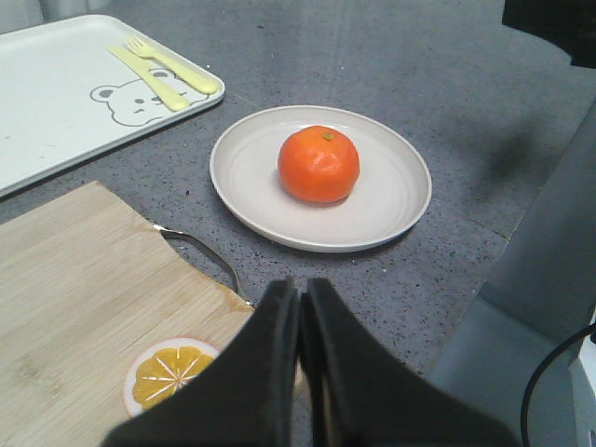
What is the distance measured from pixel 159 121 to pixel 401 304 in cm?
29.4

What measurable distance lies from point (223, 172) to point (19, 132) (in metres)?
0.204

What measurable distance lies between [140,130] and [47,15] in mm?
337

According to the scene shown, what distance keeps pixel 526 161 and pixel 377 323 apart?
286 millimetres

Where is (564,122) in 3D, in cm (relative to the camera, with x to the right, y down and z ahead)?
(32.8, -9.9, 56.8)

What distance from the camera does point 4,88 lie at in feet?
1.619

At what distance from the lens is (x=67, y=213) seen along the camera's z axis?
0.354 m

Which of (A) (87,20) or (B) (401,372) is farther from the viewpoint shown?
(A) (87,20)

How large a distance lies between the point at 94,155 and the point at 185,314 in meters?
0.206

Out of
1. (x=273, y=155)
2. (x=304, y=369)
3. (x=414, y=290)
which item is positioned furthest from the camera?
(x=273, y=155)

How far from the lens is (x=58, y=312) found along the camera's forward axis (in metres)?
0.293

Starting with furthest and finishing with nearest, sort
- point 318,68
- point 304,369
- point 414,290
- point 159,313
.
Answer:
1. point 318,68
2. point 414,290
3. point 159,313
4. point 304,369

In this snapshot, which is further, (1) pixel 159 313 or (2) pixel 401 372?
(1) pixel 159 313

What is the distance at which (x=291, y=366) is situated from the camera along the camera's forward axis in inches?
3.91

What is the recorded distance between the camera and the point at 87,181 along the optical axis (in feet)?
1.334

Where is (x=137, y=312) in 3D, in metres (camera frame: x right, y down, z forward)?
(-0.105, 0.071, 0.298)

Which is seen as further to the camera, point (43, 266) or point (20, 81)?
point (20, 81)

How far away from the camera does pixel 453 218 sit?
1.374ft

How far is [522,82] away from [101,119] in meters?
0.544

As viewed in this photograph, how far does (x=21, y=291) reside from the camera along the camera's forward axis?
0.301m

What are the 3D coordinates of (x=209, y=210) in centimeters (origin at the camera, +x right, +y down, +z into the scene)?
(-7.7, 0.7, 39.6)

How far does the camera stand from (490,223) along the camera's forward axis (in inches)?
16.47

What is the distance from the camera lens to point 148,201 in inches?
15.59
